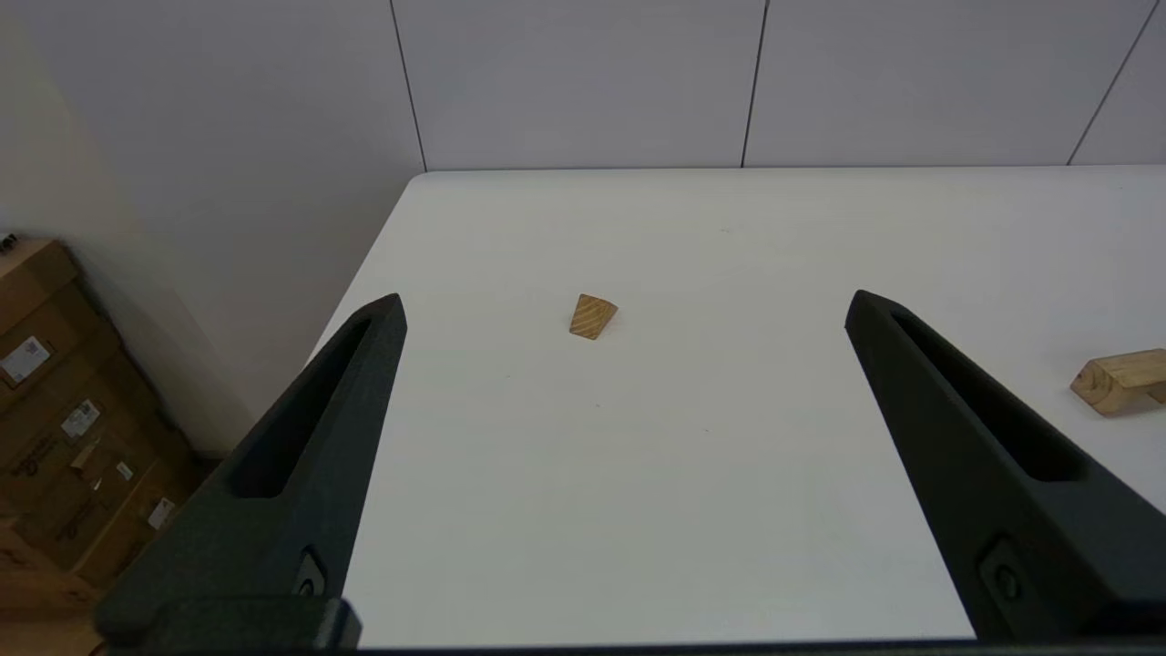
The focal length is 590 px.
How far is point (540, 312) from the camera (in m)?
0.52
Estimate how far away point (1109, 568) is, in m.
0.06
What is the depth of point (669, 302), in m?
0.53
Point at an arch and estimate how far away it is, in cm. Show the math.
Position in the image: (1120, 382)
Endpoints: (1116, 356), (1125, 411)
Apparent span = √((1125 - 1116)² + (411 - 356)²) = 56 px
Real span ≈ 4.0 cm
Distance = focal length · real span / apparent span = 590 · 4.0 / 56 = 42.1 cm
